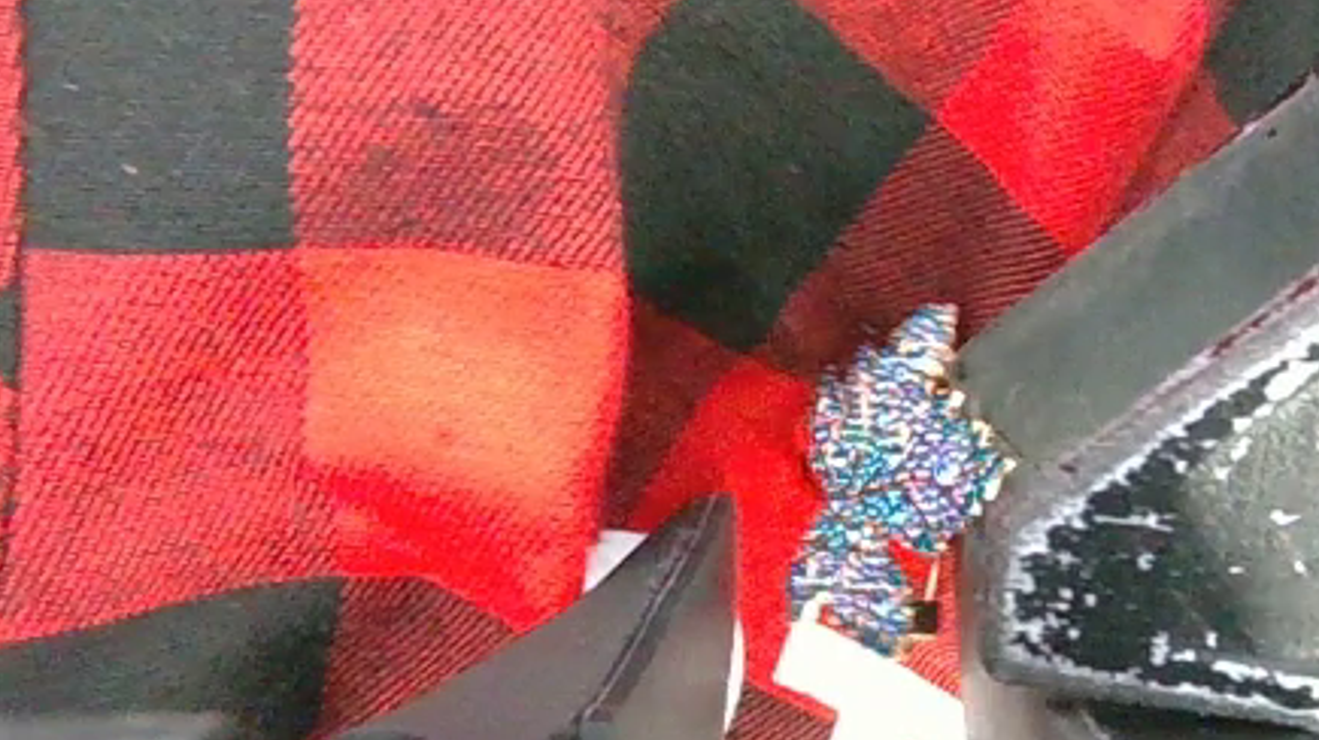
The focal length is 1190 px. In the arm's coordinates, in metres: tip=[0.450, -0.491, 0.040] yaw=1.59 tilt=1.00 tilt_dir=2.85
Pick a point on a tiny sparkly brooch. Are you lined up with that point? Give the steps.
Tiny sparkly brooch: at (908, 462)
Where the gripper would land if lowered vertically: (838, 524)
Error right in the picture ≈ 0.009 m
Error up in the picture ≈ 0.008 m
Picture right, in the arm's axes = (cos(yaw), sin(yaw)) = (cos(1.59), sin(1.59)) = (-0.019, 1.000)
Picture up, in the arm's axes = (-sin(yaw), cos(yaw)) = (-1.000, -0.019)
Move = error right * picture right + error up * picture up = 0.009 * (-0.019, 1.000) + 0.008 * (-1.000, -0.019) = (-0.008, 0.009) m
Target = tip + move = (0.450, -0.491) + (-0.008, 0.009) = (0.442, -0.482) m
Distance to move = sqrt((-0.008)^2 + 0.009^2) = 0.012 m
Lined up (within 0.02 m)? 0.012 < 0.02, so yes
